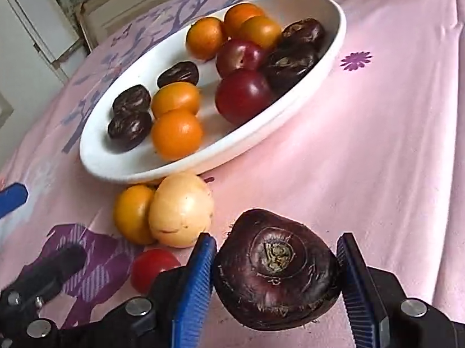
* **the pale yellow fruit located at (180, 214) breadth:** 3.5 cm
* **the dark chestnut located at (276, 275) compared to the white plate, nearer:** the dark chestnut
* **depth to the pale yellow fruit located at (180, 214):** 17.8 cm
